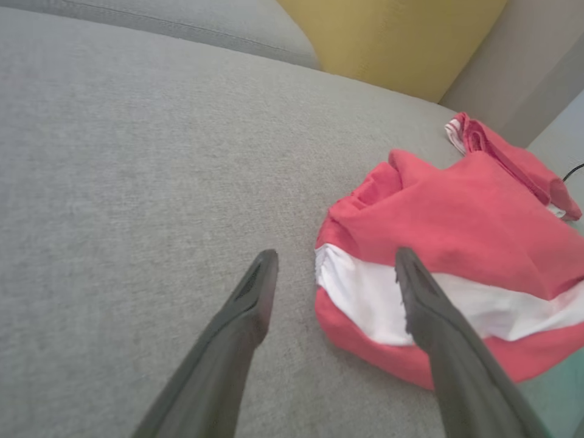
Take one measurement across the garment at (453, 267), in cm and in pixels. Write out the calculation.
True size ≈ 15.5 cm
Endpoints: (368, 175), (547, 369)
Size in pixels = sqrt((547 - 368)^2 + (369 - 175)^2) = 264 px
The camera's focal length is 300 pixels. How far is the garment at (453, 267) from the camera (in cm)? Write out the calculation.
Distance from the camera = focal length * true size / size in pixels = 300 * 15.5 / 264 = 17.6 cm
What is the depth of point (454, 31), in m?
0.590
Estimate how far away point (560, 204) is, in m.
0.380
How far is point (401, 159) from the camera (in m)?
0.180
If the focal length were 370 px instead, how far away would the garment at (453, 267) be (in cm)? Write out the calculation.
Distance from the camera = focal length * true size / size in pixels = 370 * 15.5 / 264 = 21.7 cm
